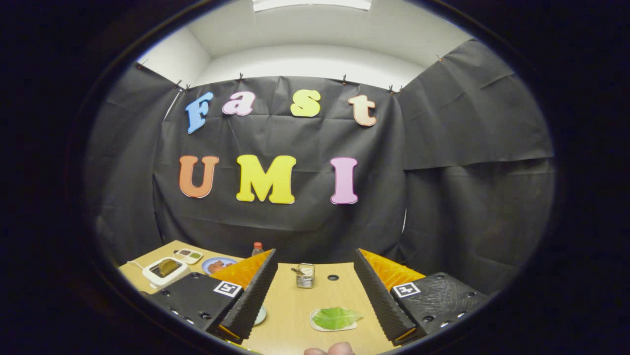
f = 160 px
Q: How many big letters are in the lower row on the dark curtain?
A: There are three letters in the lower row.
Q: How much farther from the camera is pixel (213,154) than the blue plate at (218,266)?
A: 30.4 centimetres
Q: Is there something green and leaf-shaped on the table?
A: Yes, a green leaf-shaped item is lying on the table.
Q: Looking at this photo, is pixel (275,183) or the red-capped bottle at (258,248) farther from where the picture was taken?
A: Pixel (275,183)
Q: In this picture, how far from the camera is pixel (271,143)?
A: 91.4 centimetres
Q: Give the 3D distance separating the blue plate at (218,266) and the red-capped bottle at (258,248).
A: 31.5 centimetres
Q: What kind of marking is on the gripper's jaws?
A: Each side has a black and white square marker on it.
